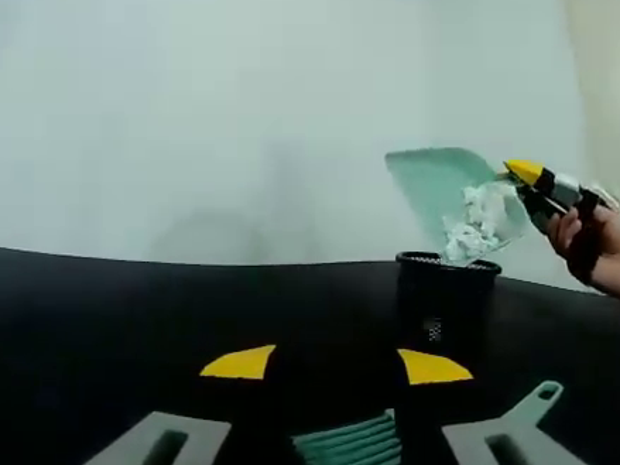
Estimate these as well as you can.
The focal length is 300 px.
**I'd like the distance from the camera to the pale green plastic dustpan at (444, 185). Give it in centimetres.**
roughly 30 cm

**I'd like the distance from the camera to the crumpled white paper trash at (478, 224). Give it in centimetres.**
roughly 27 cm

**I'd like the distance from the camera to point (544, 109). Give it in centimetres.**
roughly 55 cm

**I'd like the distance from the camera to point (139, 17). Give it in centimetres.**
roughly 39 cm

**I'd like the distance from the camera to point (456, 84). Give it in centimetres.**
roughly 78 cm

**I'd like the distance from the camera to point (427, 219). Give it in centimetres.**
roughly 29 cm

